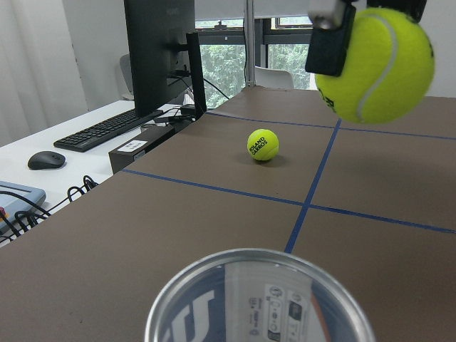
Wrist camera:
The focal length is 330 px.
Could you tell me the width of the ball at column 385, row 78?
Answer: ~6.0 cm.
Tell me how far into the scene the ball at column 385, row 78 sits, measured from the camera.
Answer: ~20.7 cm.
